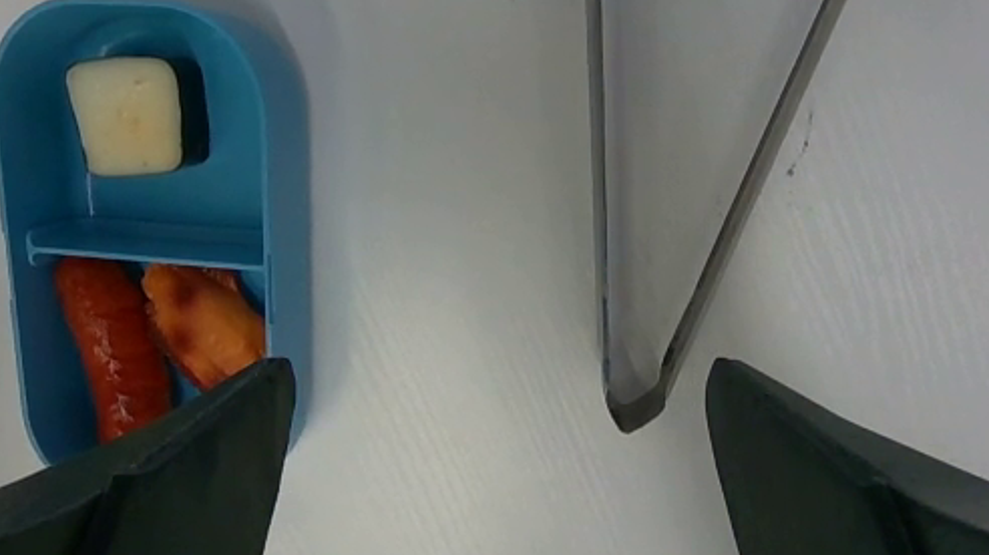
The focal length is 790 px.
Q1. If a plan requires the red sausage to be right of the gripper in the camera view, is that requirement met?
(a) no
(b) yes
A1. a

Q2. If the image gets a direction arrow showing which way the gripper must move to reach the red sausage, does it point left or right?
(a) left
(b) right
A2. a

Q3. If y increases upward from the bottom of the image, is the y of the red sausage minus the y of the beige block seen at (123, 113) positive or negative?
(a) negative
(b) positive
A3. a

